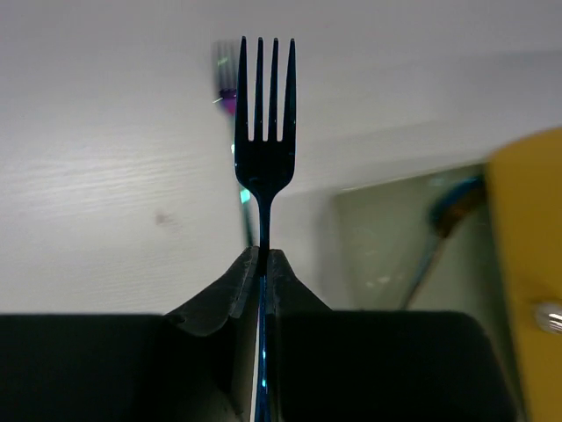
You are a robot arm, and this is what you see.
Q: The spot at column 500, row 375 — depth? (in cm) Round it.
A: 3 cm
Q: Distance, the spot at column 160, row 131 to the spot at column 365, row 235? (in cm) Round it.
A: 20 cm
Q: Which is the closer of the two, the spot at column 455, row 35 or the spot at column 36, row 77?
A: The spot at column 36, row 77
